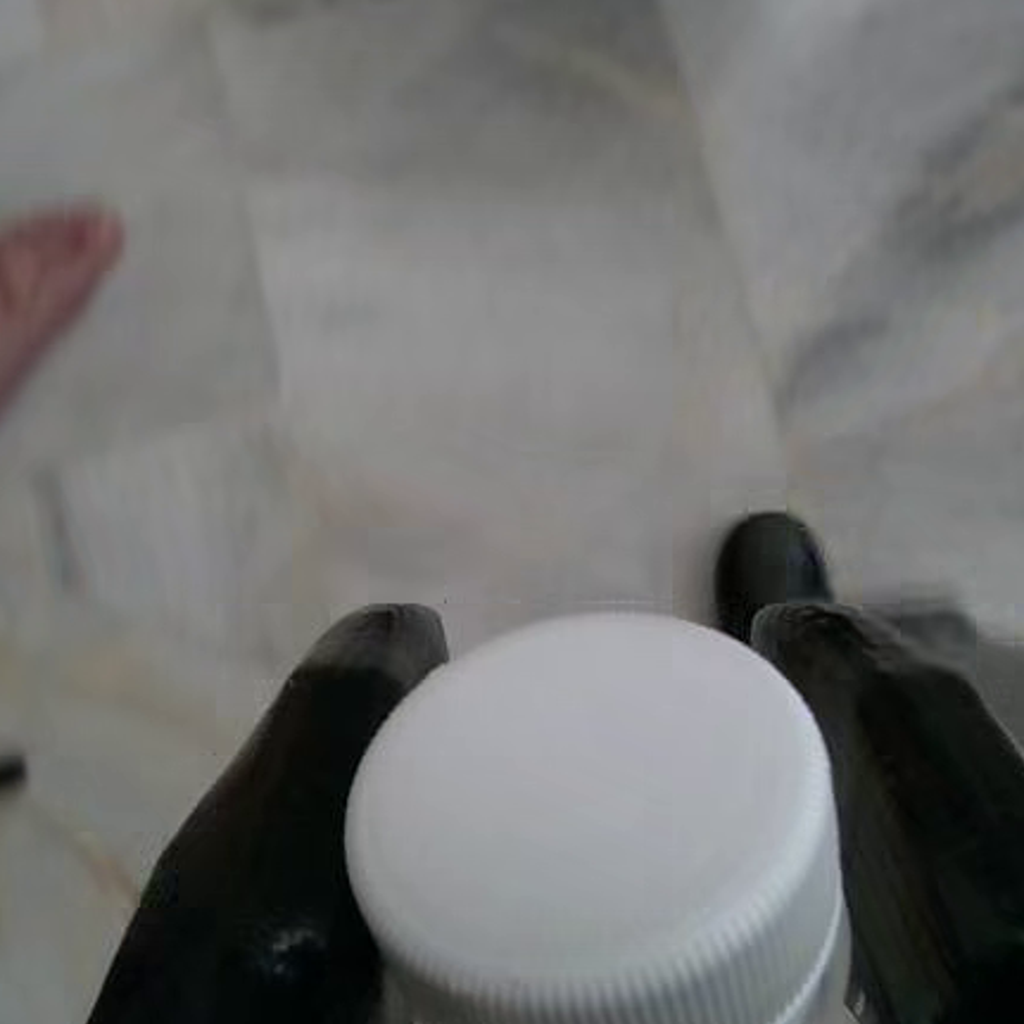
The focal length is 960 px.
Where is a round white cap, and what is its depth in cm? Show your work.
Pixel: (590, 832)
Edges: (350, 874), (839, 874)
Size in the image = 839 - 350 = 489 px
Physical size ≈ 3.1 cm
Distance = focal length * physical size / size in the image = 960 * 3.1 / 489 = 6.1 cm
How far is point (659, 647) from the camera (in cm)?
7.2
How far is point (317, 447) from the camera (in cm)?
67.6
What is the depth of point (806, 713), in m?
0.066
